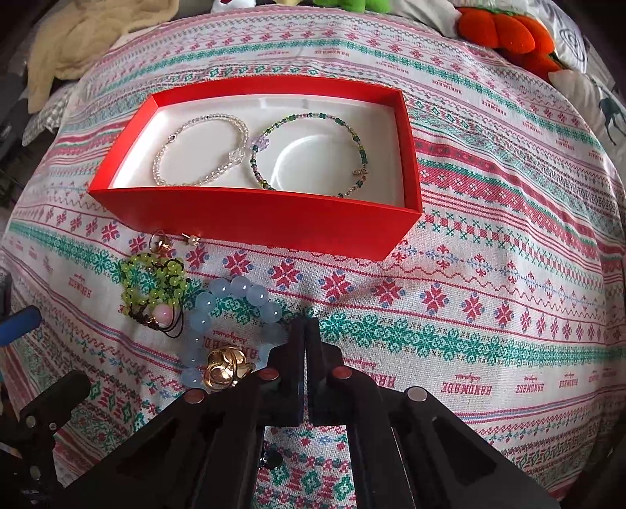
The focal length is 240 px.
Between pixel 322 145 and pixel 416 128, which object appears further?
pixel 416 128

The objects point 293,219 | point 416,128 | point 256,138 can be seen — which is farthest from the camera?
point 416,128

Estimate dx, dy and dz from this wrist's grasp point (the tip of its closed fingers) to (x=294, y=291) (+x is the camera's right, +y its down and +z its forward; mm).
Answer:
(-8, -22, 2)

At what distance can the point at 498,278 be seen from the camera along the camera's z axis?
12.6 centimetres

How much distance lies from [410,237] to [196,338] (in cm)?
14.3

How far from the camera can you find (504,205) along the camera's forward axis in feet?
0.47

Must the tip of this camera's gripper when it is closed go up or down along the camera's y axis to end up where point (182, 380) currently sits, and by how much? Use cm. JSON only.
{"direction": "down", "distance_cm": 3.0}

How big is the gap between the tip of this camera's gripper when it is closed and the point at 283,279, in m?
0.03

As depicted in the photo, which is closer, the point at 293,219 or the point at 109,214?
the point at 293,219

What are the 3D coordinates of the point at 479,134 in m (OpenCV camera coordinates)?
(0.177, -0.132, 0.171)

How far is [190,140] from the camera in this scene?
0.13 meters

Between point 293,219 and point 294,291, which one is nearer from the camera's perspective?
point 293,219

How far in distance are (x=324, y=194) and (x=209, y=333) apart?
9.7cm

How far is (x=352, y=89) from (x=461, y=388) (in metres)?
0.19

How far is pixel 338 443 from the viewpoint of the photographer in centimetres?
10.3

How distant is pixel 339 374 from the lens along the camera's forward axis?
0.08 metres

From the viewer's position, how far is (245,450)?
0.149 ft

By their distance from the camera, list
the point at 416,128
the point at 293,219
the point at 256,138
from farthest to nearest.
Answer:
the point at 416,128, the point at 256,138, the point at 293,219

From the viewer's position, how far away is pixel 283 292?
13.1 centimetres

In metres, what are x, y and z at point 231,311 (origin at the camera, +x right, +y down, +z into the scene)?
(-0.042, 0.026, 0.128)

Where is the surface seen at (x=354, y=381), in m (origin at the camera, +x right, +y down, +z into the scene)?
(0.016, 0.038, 0.072)

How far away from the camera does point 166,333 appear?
12.1 cm

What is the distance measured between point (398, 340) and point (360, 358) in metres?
0.02

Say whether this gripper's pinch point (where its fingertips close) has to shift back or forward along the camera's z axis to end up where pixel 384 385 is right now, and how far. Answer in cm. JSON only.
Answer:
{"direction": "back", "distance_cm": 1.8}

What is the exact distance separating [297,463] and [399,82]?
0.34 m

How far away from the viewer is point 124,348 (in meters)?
0.12
